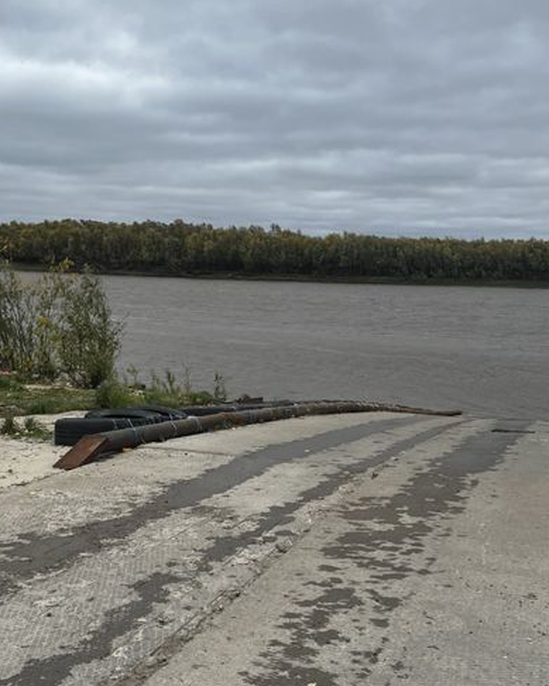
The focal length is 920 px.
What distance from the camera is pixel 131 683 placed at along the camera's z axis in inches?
123

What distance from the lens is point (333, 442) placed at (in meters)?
9.80

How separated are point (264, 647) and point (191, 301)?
2584 inches

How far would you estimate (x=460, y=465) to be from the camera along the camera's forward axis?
886cm

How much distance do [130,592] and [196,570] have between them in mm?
430

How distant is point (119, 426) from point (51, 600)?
432cm

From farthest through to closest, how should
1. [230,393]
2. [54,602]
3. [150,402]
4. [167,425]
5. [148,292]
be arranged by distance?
[148,292] > [230,393] > [150,402] > [167,425] > [54,602]

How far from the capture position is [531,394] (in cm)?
2945

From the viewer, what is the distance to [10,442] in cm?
799

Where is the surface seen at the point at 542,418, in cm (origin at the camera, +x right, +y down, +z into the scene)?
(704, 200, 2428)

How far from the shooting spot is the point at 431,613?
13.0 feet

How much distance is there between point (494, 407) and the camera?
86.6 feet

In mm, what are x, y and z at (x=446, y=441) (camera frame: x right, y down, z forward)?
(2178, 1250, 11661)

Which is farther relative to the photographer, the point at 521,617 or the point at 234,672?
the point at 521,617

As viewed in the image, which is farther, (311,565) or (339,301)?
(339,301)

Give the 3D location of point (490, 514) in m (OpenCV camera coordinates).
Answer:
(1.45, 1.16, 6.18)

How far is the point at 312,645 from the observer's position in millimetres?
3532

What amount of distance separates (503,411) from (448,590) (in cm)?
2207

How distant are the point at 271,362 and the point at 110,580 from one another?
29.3 metres

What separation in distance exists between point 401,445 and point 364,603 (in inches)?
252

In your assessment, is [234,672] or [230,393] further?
[230,393]

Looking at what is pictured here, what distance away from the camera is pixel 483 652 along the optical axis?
11.6 feet

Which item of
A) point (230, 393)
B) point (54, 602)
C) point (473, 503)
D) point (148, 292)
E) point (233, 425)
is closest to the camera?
point (54, 602)
